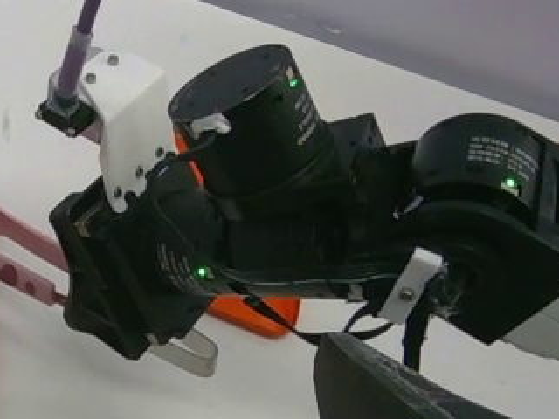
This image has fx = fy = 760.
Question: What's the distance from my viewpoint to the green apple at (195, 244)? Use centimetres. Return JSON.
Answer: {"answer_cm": null}

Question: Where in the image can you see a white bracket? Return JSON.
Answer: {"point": [124, 121]}

